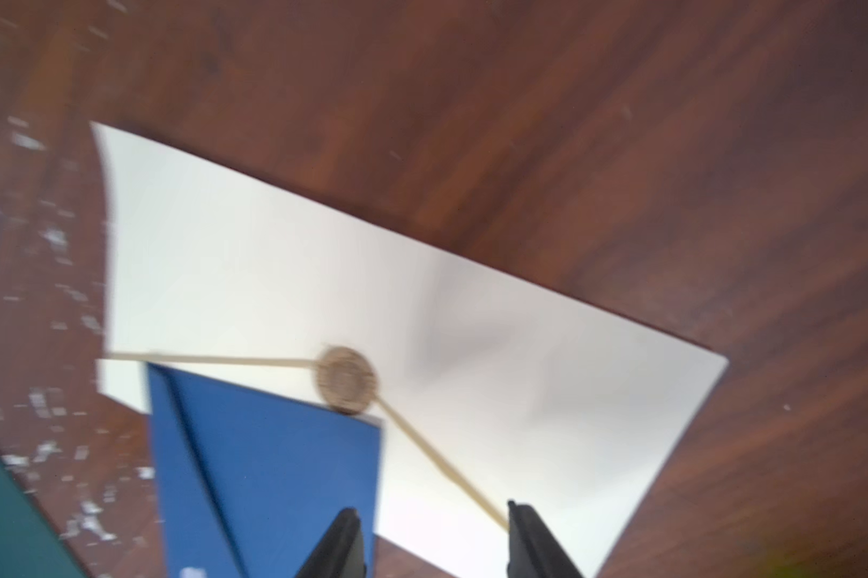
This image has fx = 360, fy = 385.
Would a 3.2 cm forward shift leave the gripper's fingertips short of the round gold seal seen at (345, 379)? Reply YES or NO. YES
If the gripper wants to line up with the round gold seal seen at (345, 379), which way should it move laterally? left
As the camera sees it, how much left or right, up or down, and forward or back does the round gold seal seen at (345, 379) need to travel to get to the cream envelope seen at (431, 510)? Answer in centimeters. right: 3.4, down: 4.7, back: 0.2
